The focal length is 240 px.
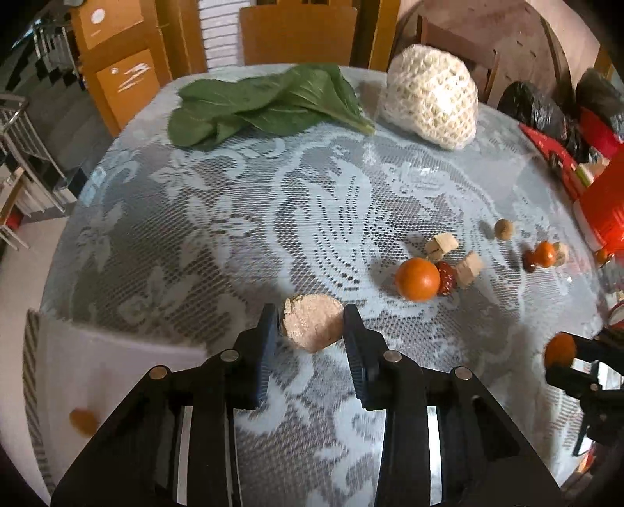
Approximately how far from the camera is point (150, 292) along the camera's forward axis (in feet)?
0.55

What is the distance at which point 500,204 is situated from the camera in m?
0.24

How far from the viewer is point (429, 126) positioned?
0.785ft

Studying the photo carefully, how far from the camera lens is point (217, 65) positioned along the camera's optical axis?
25.76 inches

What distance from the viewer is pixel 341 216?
21.3cm

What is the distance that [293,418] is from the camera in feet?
0.45

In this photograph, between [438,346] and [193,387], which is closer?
[193,387]

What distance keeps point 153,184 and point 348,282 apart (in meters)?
0.23

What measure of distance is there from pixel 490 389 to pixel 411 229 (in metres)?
0.17

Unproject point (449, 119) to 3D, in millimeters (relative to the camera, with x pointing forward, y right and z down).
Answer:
(226, 174, -169)

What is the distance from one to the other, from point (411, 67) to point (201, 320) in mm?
371

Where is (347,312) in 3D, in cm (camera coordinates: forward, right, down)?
(10.9, 1.8, 2.7)

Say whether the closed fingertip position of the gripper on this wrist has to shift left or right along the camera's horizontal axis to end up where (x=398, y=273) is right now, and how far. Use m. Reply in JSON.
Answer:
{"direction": "right", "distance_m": 0.064}

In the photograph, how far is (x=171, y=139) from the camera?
256 millimetres

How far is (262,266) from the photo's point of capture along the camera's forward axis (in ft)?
0.61

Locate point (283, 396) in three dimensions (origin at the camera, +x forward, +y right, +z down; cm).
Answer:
(14.4, -1.8, 9.6)

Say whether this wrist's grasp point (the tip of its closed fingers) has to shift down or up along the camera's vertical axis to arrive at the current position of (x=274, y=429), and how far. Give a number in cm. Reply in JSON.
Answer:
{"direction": "down", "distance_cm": 8.4}

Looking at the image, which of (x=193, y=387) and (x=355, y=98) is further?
(x=355, y=98)

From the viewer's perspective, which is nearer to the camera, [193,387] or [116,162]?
[193,387]

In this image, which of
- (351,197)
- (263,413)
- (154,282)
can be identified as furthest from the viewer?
(351,197)

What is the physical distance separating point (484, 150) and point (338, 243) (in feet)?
1.10

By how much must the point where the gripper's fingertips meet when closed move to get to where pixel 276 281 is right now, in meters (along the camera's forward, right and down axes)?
(0.052, -0.025, -0.015)

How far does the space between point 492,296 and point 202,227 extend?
0.28 m

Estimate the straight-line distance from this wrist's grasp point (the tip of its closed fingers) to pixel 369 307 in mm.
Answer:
66

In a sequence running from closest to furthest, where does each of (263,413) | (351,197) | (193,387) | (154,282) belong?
(193,387), (263,413), (154,282), (351,197)

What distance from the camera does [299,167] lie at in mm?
237

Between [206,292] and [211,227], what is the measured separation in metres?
0.06
